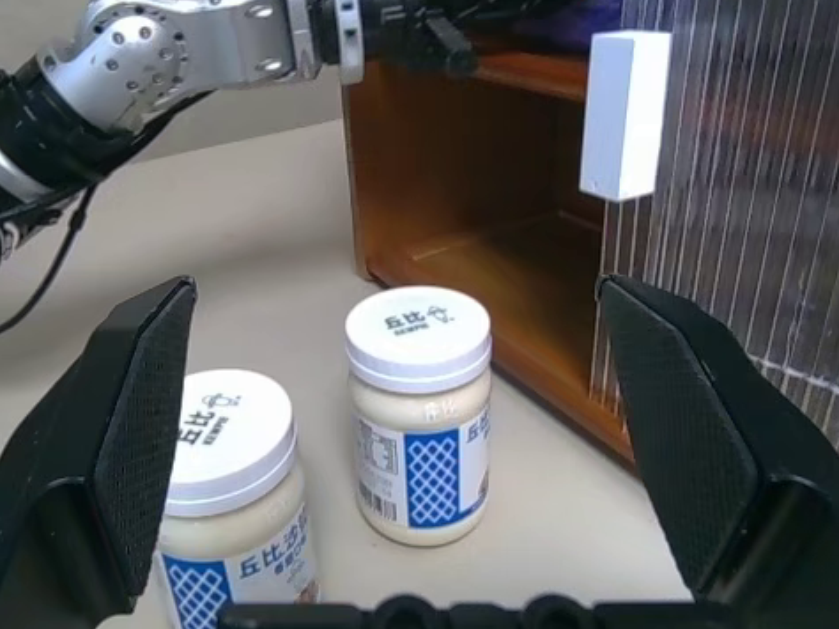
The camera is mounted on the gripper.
Q: Set the gripper width for the bottle at column 418, row 341: how wide is it?
A: 0.049m
Q: what length is the bottle at column 418, row 341
A: 0.101m
